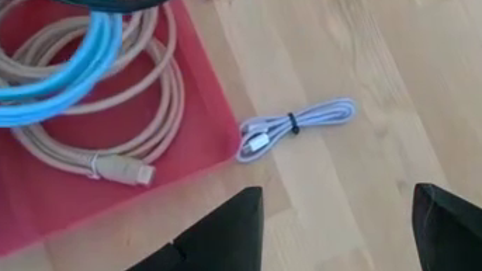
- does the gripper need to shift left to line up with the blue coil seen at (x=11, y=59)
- yes
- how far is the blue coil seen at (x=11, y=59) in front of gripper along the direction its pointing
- 23.5 cm
